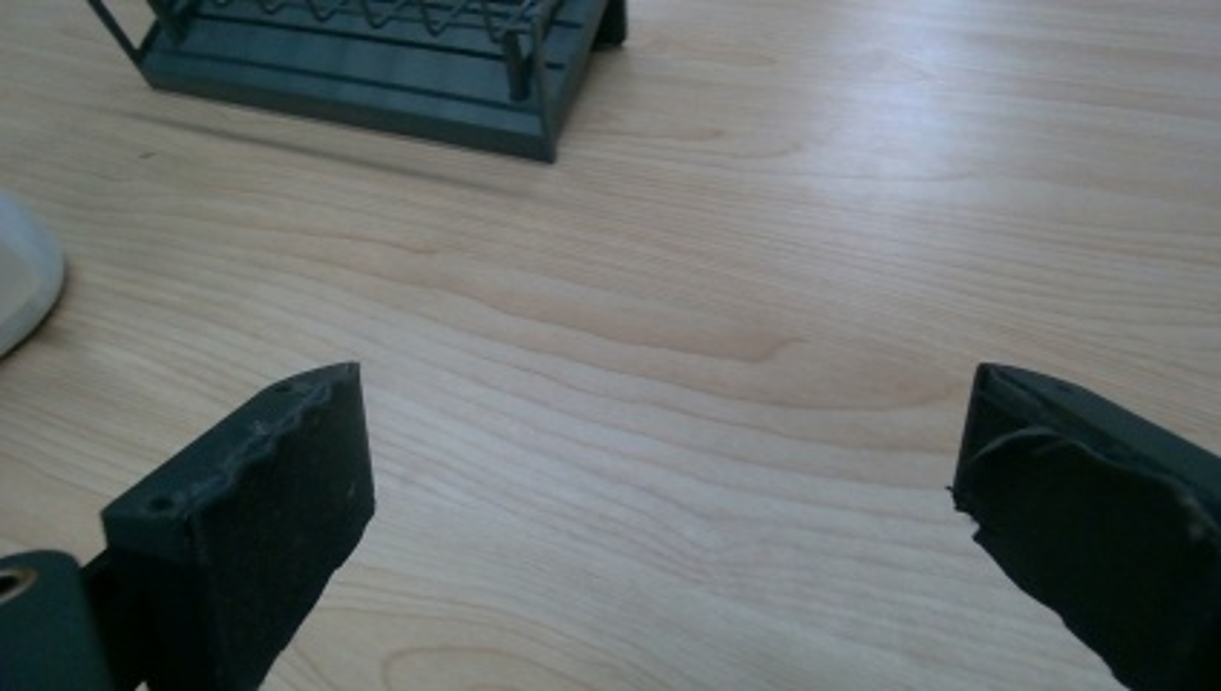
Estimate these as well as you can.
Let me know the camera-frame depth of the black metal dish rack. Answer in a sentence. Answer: Along the camera's viewing axis, the black metal dish rack is 263mm out.
